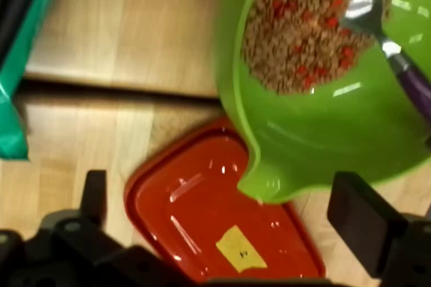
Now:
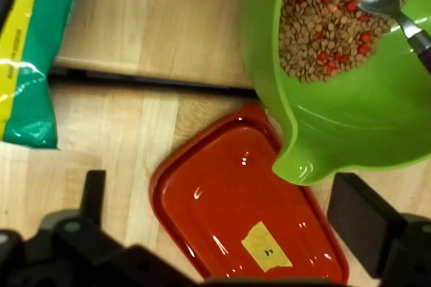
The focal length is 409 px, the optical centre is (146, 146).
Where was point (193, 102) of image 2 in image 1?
[168, 112]
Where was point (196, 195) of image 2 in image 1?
[171, 200]
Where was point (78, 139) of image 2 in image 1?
[52, 147]
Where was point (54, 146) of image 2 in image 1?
[25, 157]
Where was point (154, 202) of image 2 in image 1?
[128, 205]
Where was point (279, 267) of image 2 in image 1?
[254, 268]
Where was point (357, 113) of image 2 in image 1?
[333, 128]
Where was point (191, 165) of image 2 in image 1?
[166, 174]
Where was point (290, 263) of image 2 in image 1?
[264, 264]
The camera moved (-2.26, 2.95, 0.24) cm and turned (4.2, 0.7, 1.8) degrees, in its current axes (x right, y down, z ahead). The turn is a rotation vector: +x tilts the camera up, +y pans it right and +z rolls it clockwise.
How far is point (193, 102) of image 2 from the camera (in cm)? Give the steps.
In image 1: (168, 112)
Lens distortion: small
Corrected for the turn = (168, 112) rotated by (-4.2, -0.7, -1.8) degrees = (162, 141)
Disparity in y = 141 - 102 = 39 px
Pixels from centre = 141 - 146 = -5 px
Depth = (focal length * move down - pixels from centre * move ahead) / disparity = (409 * 2.95 - (-5) * 0.24) / 39 = (1206.55 - (-1.2)) / 39 = 1207.75 / 39 = 31.0 cm
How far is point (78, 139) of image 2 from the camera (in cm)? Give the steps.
In image 1: (52, 147)
Lens distortion: small
Corrected for the turn = (52, 147) rotated by (-4.2, -0.7, -1.8) degrees = (47, 180)
Disparity in y = 180 - 139 = 41 px
Pixels from centre = 180 - 146 = 34 px
Depth = (focal length * move down - pixels from centre * move ahead) / disparity = (409 * 2.95 - 34 * 0.24) / 41 = (1206.55 - 8.16) / 41 = 1198.39 / 41 = 29.2 cm
